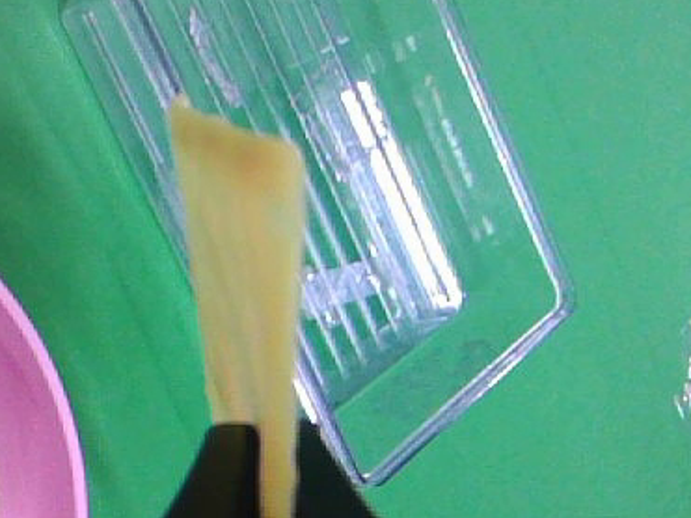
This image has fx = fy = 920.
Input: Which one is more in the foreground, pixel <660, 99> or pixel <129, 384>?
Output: pixel <129, 384>
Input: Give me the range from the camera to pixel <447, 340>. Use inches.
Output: 14.9 inches
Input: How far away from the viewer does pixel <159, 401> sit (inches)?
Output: 11.9 inches
